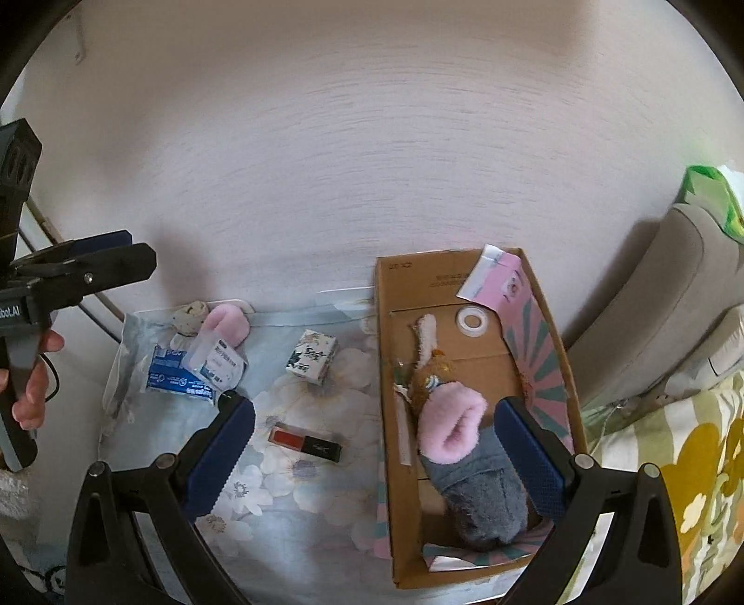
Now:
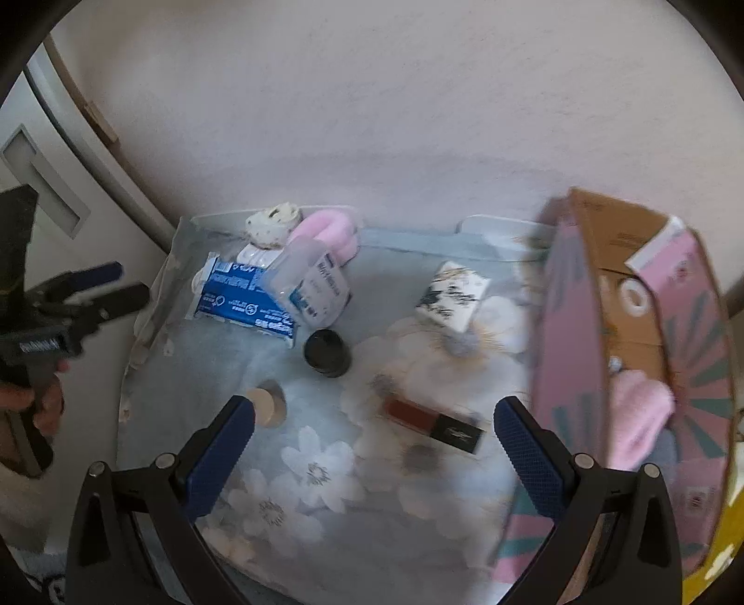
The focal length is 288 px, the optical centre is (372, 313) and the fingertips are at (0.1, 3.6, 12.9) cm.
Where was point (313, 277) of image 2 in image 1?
[213, 357]
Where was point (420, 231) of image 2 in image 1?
[289, 309]
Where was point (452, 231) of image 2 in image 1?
[309, 305]
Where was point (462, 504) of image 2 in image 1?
[340, 499]
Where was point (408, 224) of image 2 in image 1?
[280, 306]
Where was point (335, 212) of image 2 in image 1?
[228, 306]
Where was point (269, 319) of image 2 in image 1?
[195, 388]
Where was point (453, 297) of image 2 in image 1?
[309, 356]
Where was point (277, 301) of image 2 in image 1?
[196, 374]
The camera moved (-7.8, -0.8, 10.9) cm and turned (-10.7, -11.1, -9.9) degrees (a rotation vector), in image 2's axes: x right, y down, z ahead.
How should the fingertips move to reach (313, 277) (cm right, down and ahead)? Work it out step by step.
Match in image 1: (213, 357)
Lens distortion: too large to triangulate
Depth by eye: about 21.0 cm
Right of the camera = (x - centre x) * depth / focal length = (313 - 372) * 21.0 / 288 = -4.3 cm
Down from the camera = (y - centre y) * depth / focal length = (277 - 313) * 21.0 / 288 = -2.6 cm
From the fingertips = (right, down, depth) - fingertips = (-4.3, -2.6, 21.0) - (0.1, 3.6, 12.9) = (-4.4, -6.2, 8.1) cm
If I closed now, would that point be between the fingertips? no
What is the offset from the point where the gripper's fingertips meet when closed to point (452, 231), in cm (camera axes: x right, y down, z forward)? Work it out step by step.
Match in image 1: (309, 305)
Lens distortion: too large to triangulate
Depth by eye: about 26.9 cm
Right of the camera: about 7.9 cm
Down from the camera: about -8.2 cm
From the fingertips = (right, down, depth) - fingertips = (7.9, -8.2, 26.9) - (0.1, 3.6, 12.9) = (7.8, -11.8, 14.0) cm
If I closed now, would that point be between the fingertips? no
